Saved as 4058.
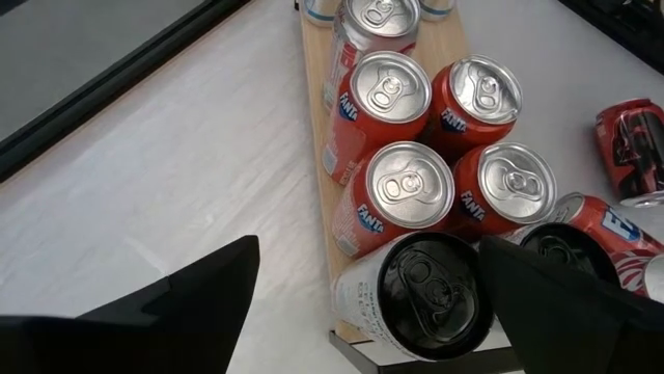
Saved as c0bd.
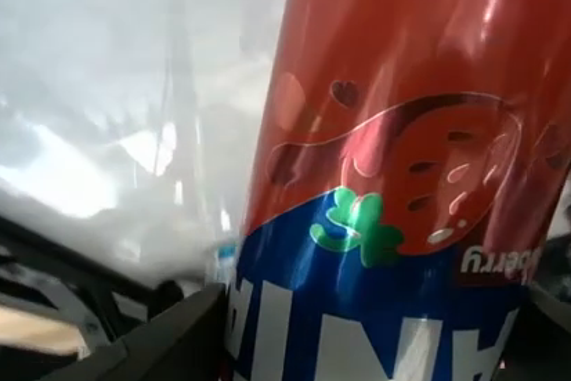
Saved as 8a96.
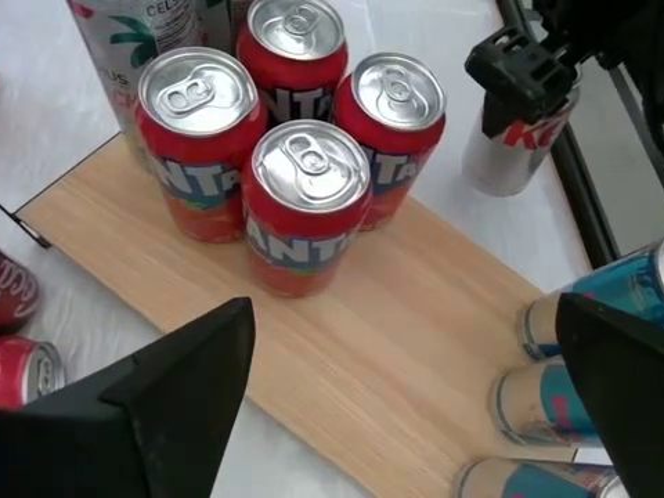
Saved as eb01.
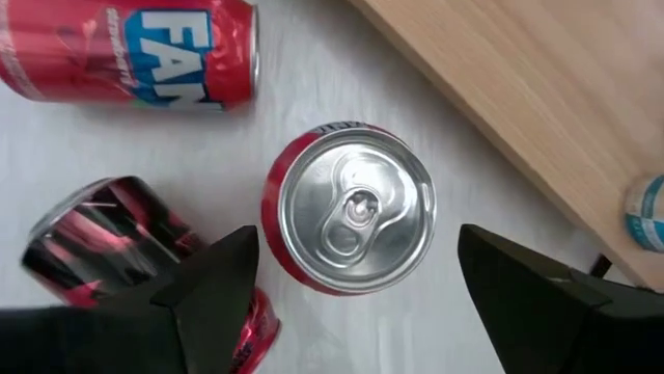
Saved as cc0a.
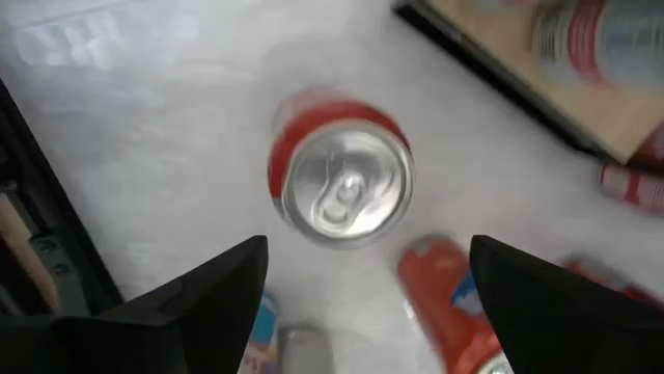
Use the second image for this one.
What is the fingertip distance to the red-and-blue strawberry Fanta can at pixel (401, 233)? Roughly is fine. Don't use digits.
Four centimetres
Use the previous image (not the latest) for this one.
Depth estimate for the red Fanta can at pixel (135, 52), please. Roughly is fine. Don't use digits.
Sixteen centimetres
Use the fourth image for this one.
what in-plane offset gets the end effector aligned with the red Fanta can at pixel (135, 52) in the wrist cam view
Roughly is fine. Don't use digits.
Left: ten centimetres, up: six centimetres
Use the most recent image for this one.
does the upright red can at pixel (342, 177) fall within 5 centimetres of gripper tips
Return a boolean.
True
